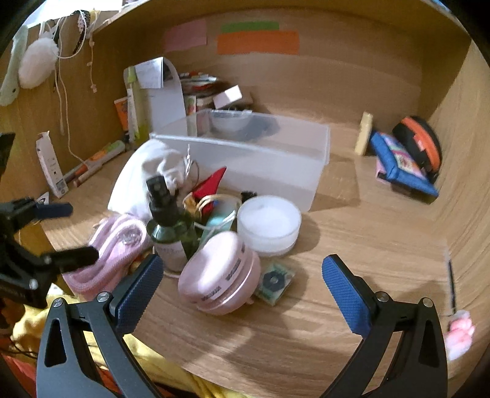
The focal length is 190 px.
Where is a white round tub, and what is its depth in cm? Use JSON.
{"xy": [269, 223], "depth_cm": 17.6}
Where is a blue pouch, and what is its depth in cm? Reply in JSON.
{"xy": [401, 166], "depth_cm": 22.4}
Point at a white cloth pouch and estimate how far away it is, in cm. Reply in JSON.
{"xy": [150, 171], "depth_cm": 17.7}
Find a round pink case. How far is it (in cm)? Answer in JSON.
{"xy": [220, 272], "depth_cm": 10.9}
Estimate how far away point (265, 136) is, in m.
0.354
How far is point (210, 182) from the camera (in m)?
0.197
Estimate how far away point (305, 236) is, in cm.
20.0
